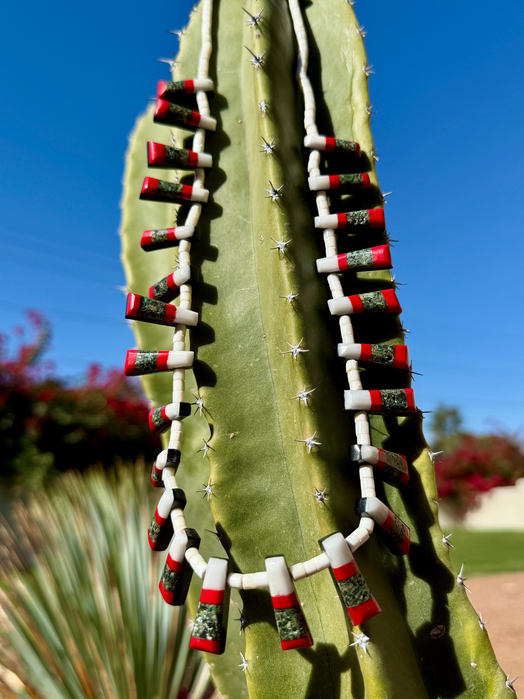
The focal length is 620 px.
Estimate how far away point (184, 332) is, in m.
0.232
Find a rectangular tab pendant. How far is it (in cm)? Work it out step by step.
Position in the image: (212, 609)
Edge pixels: (207, 652), (219, 558)
Size in pixels = √((219 - 207)² + (652 - 558)²) = 95 px
Actual size ≈ 2.9 cm
Depth = focal length · actual size / size in pixels = 620 · 2.9 / 95 = 18.9 cm
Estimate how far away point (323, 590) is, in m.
0.211
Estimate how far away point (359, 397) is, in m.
0.212
